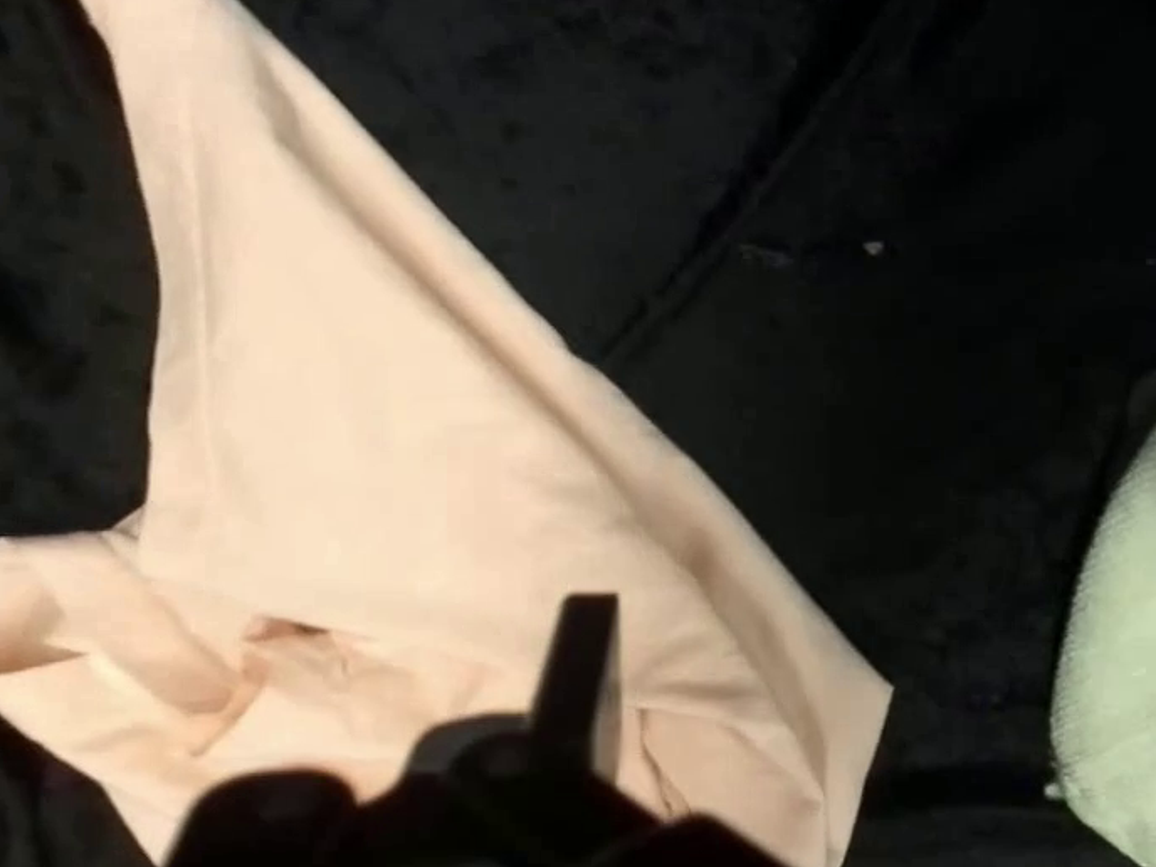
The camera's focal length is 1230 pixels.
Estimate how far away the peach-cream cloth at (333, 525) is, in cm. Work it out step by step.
True size ≈ 16.9 cm
Edge pixels: (82, 771), (543, 320)
Size in pixels = √((543 − 82)² + (771 − 320)²) = 645 px
Depth = focal length × true size / size in pixels = 1230 × 16.9 / 645 = 32.2 cm
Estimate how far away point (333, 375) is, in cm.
31.9
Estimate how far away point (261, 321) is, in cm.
31.8
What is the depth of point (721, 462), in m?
0.351
